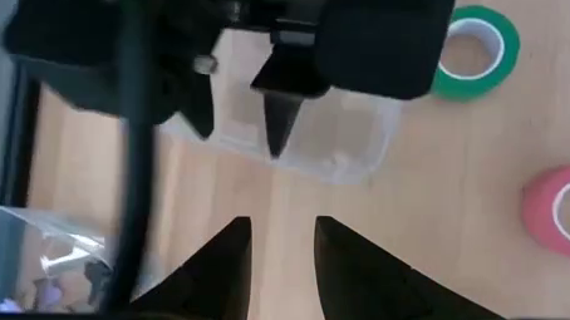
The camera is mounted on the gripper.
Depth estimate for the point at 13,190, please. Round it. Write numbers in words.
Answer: Thirty-five centimetres
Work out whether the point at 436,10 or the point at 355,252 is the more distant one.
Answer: The point at 436,10
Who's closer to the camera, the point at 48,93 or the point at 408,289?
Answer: The point at 408,289
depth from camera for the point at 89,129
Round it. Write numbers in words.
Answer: Thirty-six centimetres
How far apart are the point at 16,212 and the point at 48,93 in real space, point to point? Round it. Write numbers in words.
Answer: Thirteen centimetres
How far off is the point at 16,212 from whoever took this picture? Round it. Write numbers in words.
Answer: Twenty-nine centimetres
